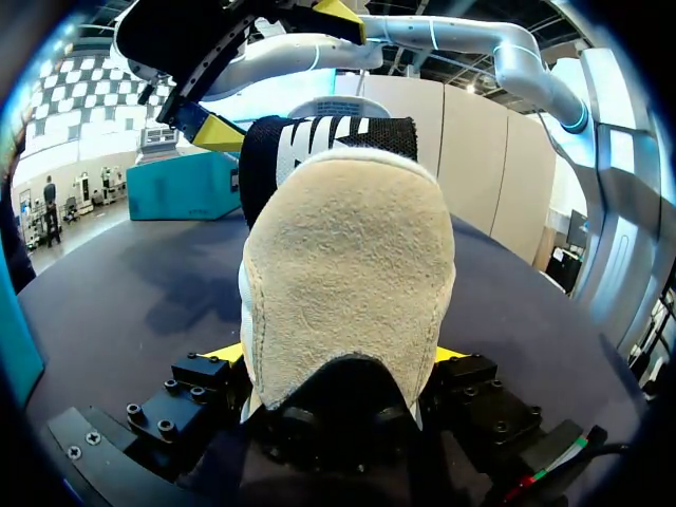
**Question:** Tell me the distance between the surface at [467, 115] and the surface at [468, 346]. Answer in a sentence.
**Answer:** I get 244.6 centimeters.

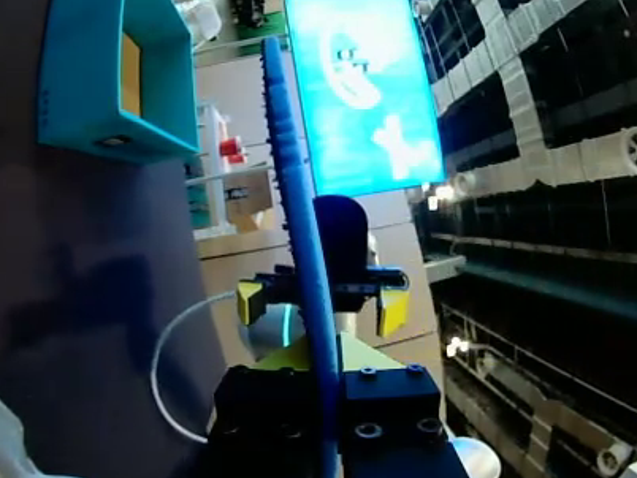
**Question:** Tell me the distance between the surface at [457, 214] and the surface at [132, 349]. Answer in a sentence.
**Answer:** I get 717.7 centimeters.

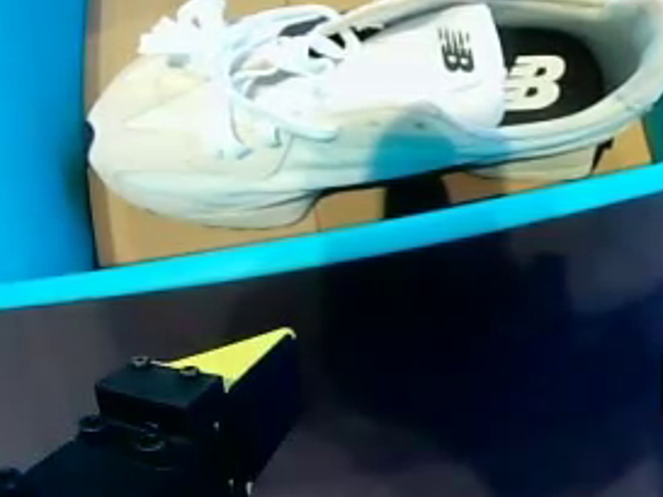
**Question:** Tell me the distance between the surface at [608, 122] and the surface at [372, 95]. Answer in a sentence.
**Answer:** I get 10.0 centimeters.

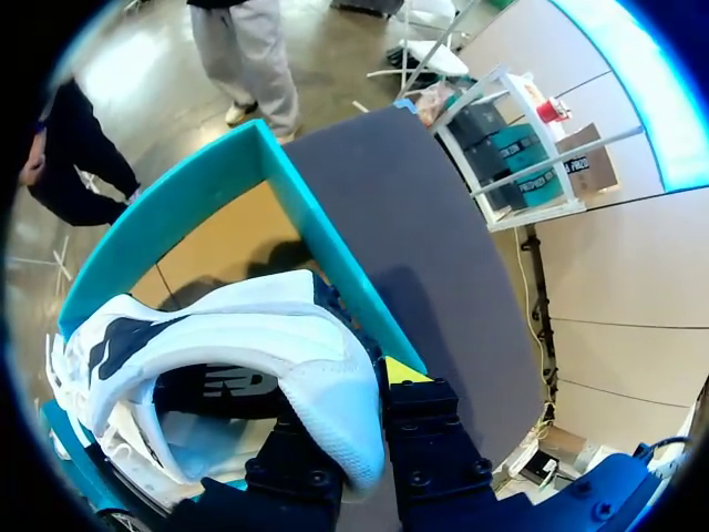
**Question:** Tell me the distance between the surface at [490, 432] and the surface at [534, 328]. Answer in a sentence.
**Answer:** I get 159.7 centimeters.

